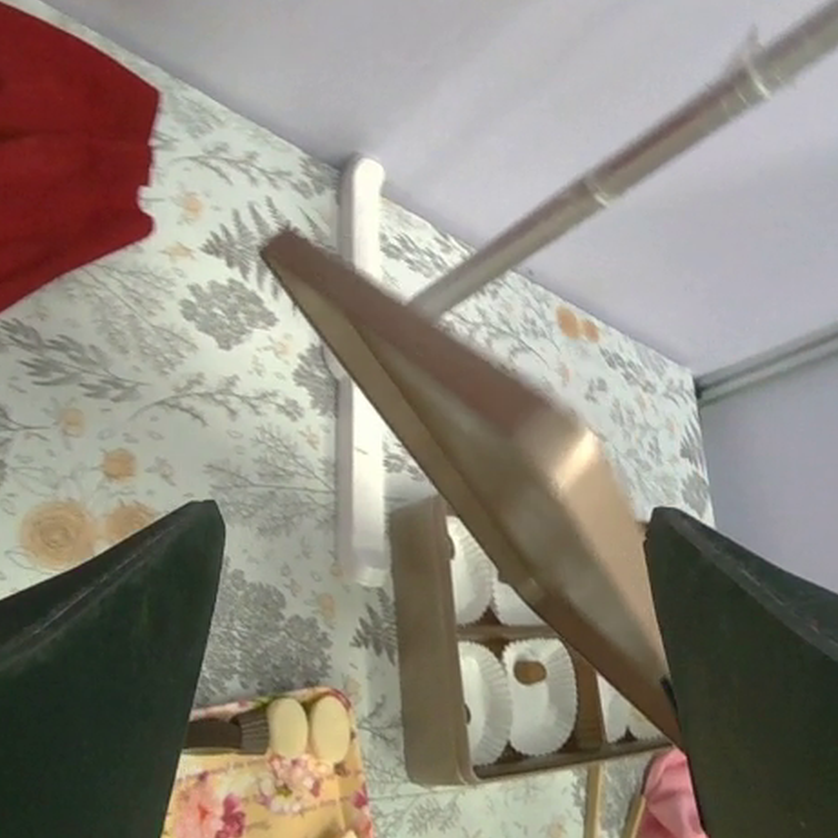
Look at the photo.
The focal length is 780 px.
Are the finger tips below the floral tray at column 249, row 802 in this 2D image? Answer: No
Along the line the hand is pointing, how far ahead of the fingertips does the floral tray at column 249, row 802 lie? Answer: About 3.9 centimeters
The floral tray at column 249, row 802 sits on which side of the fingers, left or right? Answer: Left
